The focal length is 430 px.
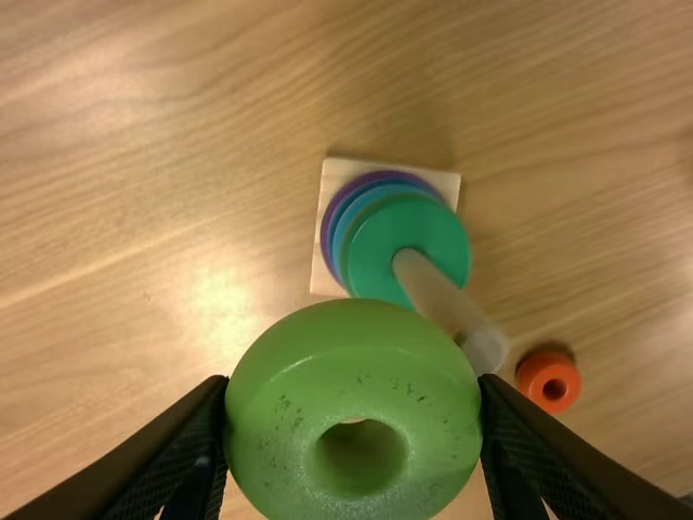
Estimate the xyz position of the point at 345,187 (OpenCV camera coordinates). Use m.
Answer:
(-0.002, -0.039, 0.240)

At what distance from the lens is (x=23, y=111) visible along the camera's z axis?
0.247 m

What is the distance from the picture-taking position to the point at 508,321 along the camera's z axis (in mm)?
299

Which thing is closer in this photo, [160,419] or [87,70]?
[160,419]

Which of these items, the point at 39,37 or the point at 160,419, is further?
the point at 39,37

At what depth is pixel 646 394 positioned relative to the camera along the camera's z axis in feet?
1.052

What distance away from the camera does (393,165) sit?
26.7 centimetres

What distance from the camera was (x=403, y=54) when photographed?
0.255 m

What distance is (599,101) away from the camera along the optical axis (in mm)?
270

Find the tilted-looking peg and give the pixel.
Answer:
(449, 309)

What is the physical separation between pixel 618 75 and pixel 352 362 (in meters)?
0.292

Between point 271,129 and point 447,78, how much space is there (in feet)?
0.371

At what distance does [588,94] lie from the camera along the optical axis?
0.268m

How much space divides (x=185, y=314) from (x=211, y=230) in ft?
0.198

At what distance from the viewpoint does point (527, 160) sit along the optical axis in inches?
10.82

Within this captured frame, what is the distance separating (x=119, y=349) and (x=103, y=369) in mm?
19

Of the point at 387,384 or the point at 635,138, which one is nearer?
the point at 387,384

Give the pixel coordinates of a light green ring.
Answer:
[357,347]

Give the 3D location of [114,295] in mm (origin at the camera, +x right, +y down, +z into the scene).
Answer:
(-154, 24, 275)
